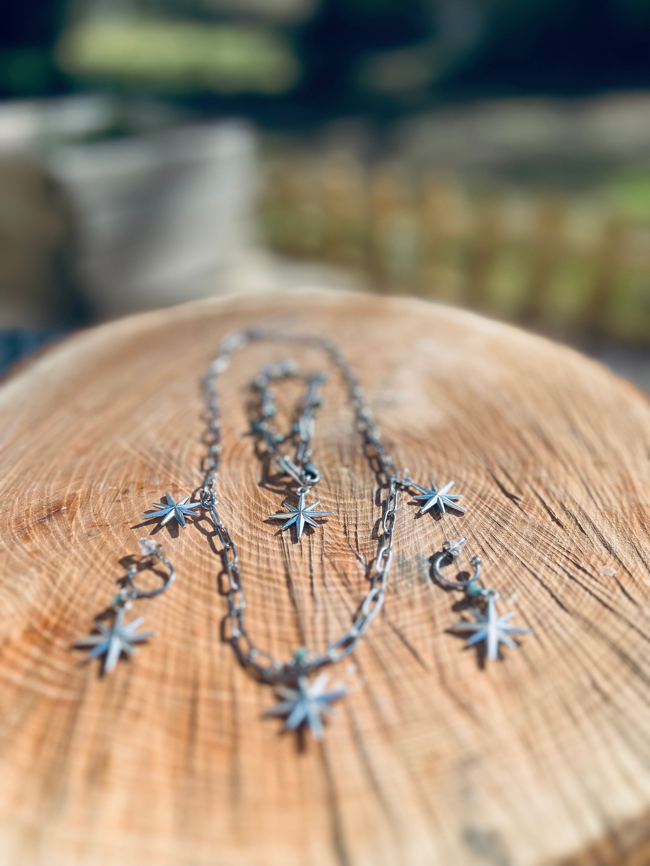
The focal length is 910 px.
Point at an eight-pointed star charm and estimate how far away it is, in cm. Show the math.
Pixel: (114, 640)
Edges: (88, 655), (154, 631)
Apparent size = sqrt((154 - 88)^2 + (655 - 631)^2) = 70 px
True size ≈ 2.0 cm
Depth = focal length * true size / apparent size = 910 * 2.0 / 70 = 26.0 cm
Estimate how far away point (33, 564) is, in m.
0.285
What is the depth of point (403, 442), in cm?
34.2
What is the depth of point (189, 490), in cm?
31.5
